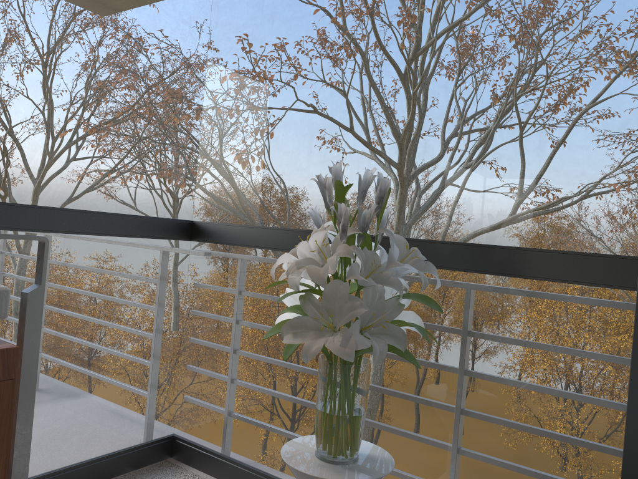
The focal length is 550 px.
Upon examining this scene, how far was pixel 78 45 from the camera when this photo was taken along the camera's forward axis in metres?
4.49

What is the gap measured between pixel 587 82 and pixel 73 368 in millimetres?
12243

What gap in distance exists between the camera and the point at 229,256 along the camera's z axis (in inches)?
283

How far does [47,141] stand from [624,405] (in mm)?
20715

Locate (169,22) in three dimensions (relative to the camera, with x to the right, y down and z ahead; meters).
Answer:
(-1.36, -1.93, 5.04)

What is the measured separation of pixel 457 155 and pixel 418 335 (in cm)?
4847

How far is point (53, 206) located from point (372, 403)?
10.9 metres

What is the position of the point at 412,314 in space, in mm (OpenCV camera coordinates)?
(263, 226, 1550)

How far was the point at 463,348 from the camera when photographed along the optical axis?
17.2 feet

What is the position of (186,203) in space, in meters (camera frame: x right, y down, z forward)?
(-1.25, -0.29, 5.22)

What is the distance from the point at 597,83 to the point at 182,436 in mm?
6044

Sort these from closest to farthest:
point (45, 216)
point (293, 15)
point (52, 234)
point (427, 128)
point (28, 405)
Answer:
point (28, 405) → point (45, 216) → point (427, 128) → point (293, 15) → point (52, 234)

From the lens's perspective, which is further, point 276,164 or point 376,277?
point 276,164

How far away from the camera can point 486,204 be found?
369cm

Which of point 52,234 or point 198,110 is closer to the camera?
point 52,234

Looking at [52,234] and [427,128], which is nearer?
[427,128]

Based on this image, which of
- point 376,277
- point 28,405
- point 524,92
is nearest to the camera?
point 376,277

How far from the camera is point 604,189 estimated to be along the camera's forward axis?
324 centimetres

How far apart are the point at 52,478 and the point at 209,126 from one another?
3721mm

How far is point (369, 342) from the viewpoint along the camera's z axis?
132 cm

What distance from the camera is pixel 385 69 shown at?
170 inches

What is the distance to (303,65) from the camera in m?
4.65

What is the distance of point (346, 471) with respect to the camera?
139 cm
